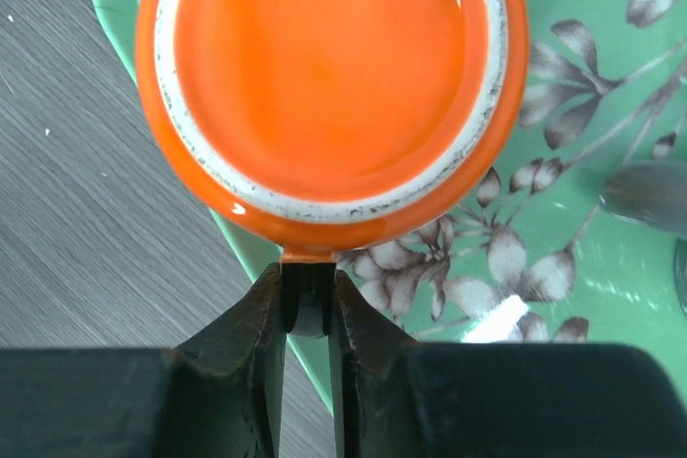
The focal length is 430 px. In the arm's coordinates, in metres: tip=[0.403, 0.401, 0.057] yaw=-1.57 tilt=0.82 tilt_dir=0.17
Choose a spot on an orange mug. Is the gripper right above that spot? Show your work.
Orange mug: pixel (331, 91)
Going straight down, the gripper lands at: (307, 277)
Error right in the image ≈ 0.014 m
Error up in the image ≈ 0.054 m
Image right, in the arm's axes = (cos(yaw), sin(yaw)) = (cos(-1.57), sin(-1.57)) = (0.001, -1.000)
Image up, in the arm's axes = (-sin(yaw), cos(yaw)) = (1.000, 0.001)
Move = error right · image right + error up · image up = 0.014 · (0.001, -1.000) + 0.054 · (1.000, 0.001) = (0.054, -0.014) m
Goal = tip + move = (0.403, 0.401) + (0.054, -0.014) = (0.457, 0.387) m
Length of the move = √(0.054² + (-0.014)²) = 0.056 m
Lined up (within 0.02 m)? 0.056 ≥ 0.02, so no
